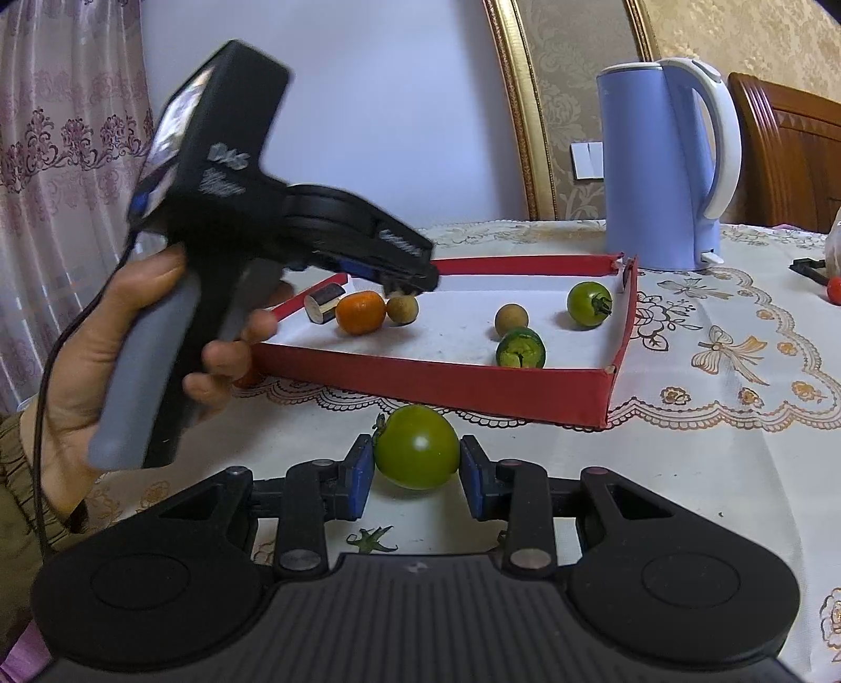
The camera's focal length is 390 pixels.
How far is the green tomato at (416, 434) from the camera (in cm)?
13.8
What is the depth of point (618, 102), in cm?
31.4
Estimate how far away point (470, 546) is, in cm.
14.1
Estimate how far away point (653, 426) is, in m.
0.173
